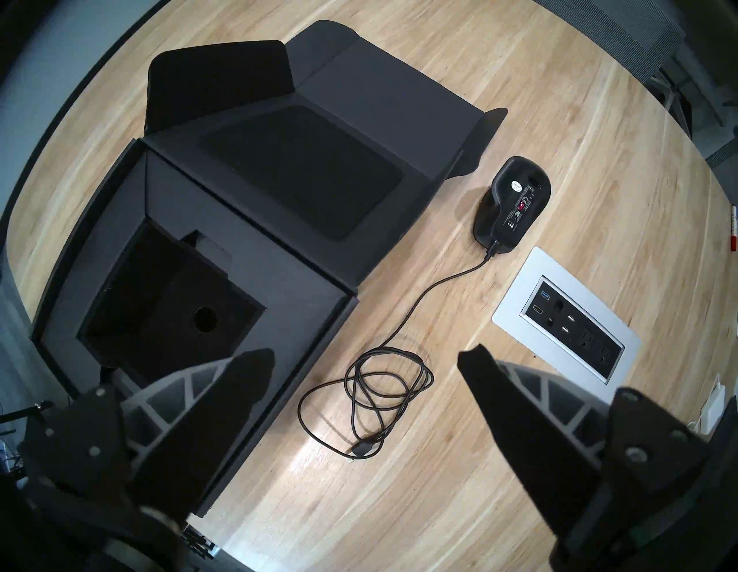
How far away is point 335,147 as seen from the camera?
295mm

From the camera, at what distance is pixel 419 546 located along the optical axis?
1.047 feet

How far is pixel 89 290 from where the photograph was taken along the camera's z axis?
185 millimetres

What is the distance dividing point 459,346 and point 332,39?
1.499ft

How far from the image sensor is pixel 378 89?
358mm

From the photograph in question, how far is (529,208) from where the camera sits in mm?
319

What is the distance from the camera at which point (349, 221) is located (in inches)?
9.26

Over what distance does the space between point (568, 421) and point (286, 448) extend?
1.138 feet

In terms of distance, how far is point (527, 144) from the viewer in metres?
0.372

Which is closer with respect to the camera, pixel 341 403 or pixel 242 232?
pixel 242 232

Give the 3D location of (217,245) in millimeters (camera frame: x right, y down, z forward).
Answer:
(-111, -24, 203)

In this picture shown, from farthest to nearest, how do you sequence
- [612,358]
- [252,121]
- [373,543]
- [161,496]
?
[612,358]
[373,543]
[252,121]
[161,496]

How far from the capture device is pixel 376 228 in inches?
9.63

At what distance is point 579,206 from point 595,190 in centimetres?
4.7

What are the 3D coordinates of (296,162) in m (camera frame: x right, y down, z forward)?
(-0.063, -0.107, 0.253)

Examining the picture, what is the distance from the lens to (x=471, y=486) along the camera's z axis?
32.9 cm

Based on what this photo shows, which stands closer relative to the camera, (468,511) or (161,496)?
(161,496)

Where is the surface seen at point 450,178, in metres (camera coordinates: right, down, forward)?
(0.106, -0.124, 0.342)

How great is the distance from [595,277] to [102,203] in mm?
571

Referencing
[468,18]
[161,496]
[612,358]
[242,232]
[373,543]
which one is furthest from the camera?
[468,18]

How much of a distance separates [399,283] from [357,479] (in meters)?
0.252

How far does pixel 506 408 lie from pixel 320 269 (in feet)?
0.484

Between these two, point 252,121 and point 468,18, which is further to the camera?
point 468,18
